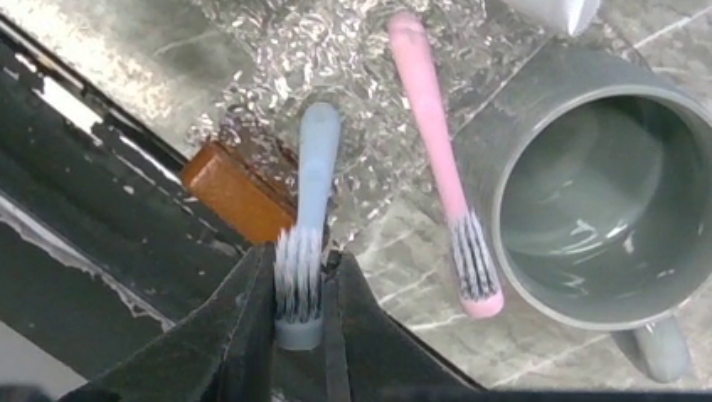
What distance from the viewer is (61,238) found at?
350 millimetres

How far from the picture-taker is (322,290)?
0.429 feet

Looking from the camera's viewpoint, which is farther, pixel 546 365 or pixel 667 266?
pixel 546 365

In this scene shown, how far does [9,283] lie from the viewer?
0.355 m

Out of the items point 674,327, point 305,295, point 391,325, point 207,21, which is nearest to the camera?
point 391,325

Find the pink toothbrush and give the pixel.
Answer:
[431, 148]

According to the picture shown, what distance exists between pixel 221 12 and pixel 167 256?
12.1cm

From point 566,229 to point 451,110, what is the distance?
0.376ft

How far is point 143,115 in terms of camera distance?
0.336 metres

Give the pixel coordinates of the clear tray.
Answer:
[344,47]

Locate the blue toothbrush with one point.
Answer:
(317,160)

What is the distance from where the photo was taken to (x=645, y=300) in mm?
282

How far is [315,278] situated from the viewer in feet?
0.435

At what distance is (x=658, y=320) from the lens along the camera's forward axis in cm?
27.2

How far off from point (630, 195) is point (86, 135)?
256 mm

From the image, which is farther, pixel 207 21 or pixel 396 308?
pixel 396 308

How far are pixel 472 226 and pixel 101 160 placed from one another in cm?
23.0

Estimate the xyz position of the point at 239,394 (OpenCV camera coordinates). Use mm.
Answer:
(-14, 23, 88)

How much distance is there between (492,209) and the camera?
0.261 meters

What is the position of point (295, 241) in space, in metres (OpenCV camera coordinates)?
(-0.012, 0.008, 0.139)
